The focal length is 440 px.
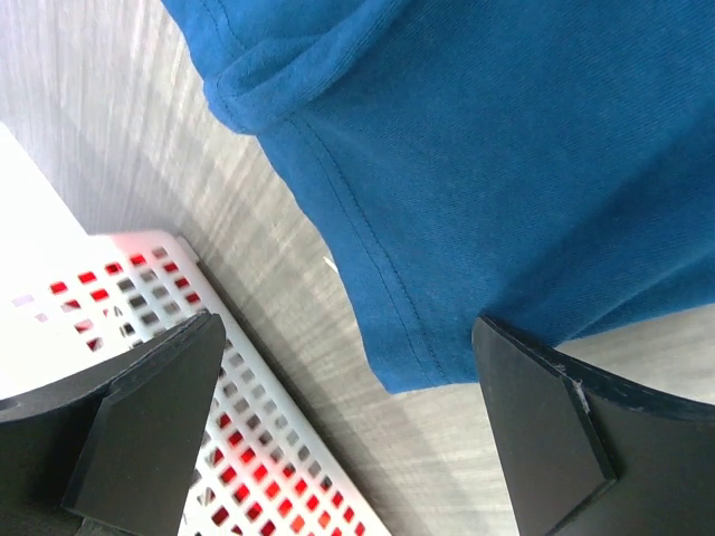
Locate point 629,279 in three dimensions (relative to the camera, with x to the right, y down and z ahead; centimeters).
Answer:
(6.9, 0.2, 11.1)

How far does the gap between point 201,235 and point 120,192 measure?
8.9 centimetres

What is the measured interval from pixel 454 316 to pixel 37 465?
12.3 cm

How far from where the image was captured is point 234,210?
0.715 feet

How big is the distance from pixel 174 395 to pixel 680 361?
0.437 feet

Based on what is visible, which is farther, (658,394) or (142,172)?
(142,172)

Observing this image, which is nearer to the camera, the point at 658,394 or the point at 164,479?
the point at 658,394

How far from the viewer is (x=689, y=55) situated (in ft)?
0.291

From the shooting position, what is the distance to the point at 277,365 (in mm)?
267

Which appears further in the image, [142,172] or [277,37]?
[142,172]

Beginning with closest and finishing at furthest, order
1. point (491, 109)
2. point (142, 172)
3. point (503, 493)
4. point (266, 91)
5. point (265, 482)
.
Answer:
point (491, 109), point (266, 91), point (503, 493), point (265, 482), point (142, 172)

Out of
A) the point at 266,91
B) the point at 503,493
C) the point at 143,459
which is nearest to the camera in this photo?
the point at 143,459

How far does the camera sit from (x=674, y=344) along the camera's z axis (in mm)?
116

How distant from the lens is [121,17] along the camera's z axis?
201 mm

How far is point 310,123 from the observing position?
14.5cm

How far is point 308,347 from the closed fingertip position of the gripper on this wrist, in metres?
0.091

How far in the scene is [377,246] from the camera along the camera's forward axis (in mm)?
159

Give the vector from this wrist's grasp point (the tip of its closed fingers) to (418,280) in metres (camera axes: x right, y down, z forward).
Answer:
(0.024, -0.015, 0.006)

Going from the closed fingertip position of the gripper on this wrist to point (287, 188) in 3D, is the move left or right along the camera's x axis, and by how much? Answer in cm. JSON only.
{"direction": "left", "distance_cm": 2.6}

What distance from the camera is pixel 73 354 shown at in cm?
18.7

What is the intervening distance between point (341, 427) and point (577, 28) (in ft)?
0.727

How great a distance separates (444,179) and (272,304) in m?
0.137

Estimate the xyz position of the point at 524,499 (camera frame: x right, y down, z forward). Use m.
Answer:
(0.041, 0.057, 0.107)

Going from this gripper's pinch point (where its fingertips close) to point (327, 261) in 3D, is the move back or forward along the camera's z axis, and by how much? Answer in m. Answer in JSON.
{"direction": "forward", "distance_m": 0.041}

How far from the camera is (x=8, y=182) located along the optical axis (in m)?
0.388

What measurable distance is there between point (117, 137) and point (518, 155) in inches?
9.43

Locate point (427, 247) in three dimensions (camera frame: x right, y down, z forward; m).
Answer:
(0.023, -0.008, 0.146)
